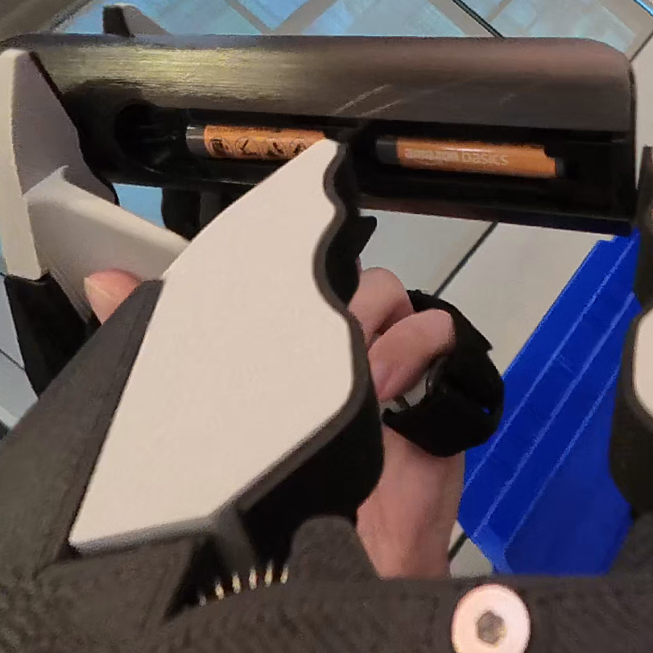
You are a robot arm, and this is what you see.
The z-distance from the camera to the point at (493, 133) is thirteen centimetres.
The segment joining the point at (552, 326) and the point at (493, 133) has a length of forty-four centimetres.
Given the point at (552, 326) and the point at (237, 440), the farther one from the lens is the point at (552, 326).
